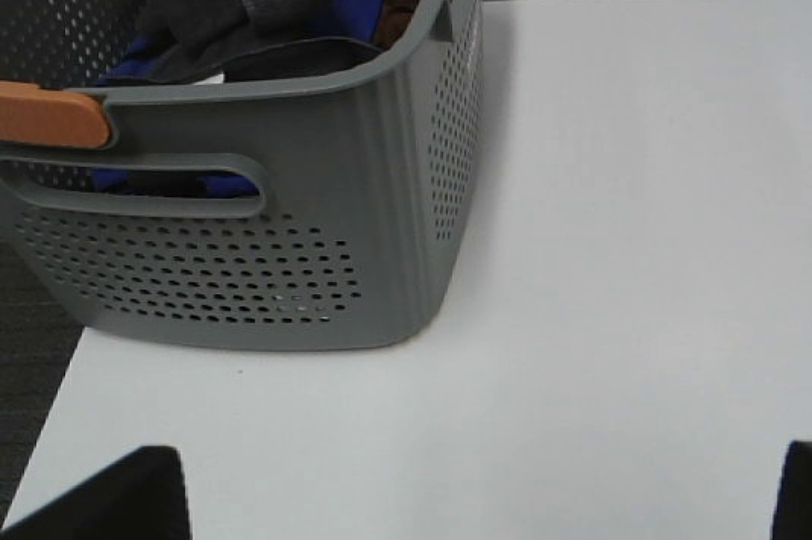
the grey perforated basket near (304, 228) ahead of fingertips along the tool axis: 24.3 cm.
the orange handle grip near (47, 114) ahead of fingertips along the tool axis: 20.4 cm.
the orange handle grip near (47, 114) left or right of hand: Left.
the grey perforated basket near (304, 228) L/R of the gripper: Left.
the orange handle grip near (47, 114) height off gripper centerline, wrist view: 3.6 cm up.
